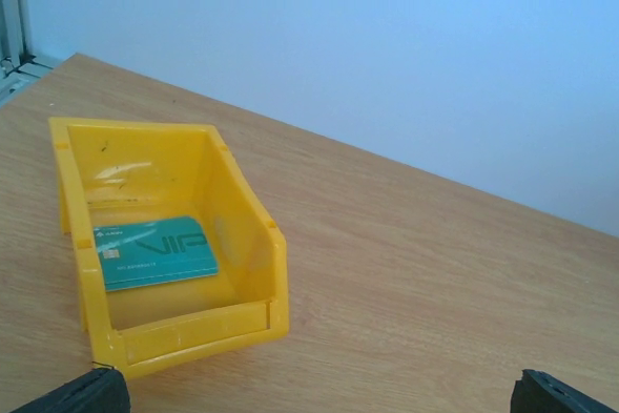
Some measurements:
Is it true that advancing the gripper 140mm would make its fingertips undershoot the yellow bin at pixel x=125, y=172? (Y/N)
Y
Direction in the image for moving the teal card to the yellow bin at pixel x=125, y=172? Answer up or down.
up
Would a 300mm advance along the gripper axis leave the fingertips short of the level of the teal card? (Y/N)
N
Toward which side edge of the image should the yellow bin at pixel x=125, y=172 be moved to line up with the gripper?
right
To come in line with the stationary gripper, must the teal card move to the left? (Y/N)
N
